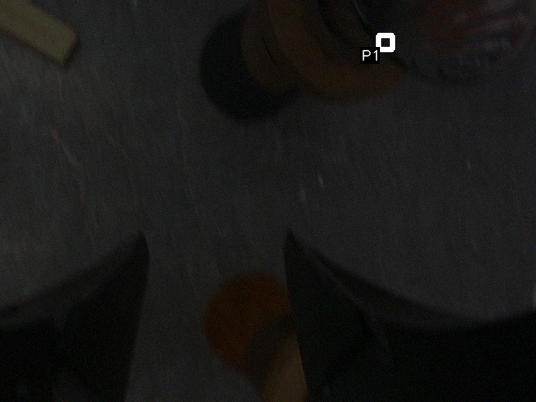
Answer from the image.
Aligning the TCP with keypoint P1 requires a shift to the right.
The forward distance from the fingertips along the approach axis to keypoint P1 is 44 mm.
